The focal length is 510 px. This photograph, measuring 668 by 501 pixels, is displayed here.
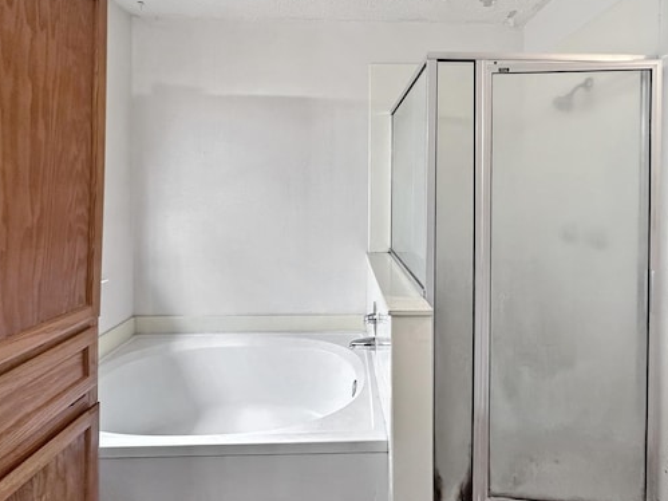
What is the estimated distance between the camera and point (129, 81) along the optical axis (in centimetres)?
282

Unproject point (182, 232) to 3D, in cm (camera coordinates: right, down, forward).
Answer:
(-85, -10, 288)

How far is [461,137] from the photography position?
166cm

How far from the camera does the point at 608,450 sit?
5.50 ft

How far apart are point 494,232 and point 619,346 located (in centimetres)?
58

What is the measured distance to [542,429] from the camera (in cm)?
169

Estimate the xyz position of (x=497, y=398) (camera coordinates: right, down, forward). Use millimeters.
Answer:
(553, 501, 1681)

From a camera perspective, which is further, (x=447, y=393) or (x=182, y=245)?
(x=182, y=245)

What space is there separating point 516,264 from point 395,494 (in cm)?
83

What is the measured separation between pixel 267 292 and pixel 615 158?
1905 millimetres

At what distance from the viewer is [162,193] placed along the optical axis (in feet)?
9.40

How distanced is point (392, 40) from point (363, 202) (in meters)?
0.92

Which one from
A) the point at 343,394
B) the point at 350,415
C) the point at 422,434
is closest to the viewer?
the point at 422,434

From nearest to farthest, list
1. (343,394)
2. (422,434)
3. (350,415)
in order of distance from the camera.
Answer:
(422,434), (350,415), (343,394)

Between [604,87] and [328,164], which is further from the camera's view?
[328,164]

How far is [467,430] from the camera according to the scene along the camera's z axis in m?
1.68

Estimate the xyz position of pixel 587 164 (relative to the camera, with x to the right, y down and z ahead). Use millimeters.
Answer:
(836, -285, 1641)

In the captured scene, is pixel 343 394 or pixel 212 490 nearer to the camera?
pixel 212 490

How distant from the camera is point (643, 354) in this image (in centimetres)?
166

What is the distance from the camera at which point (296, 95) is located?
9.37ft

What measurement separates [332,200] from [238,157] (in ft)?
1.89

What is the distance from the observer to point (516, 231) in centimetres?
166

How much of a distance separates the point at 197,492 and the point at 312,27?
2364 millimetres
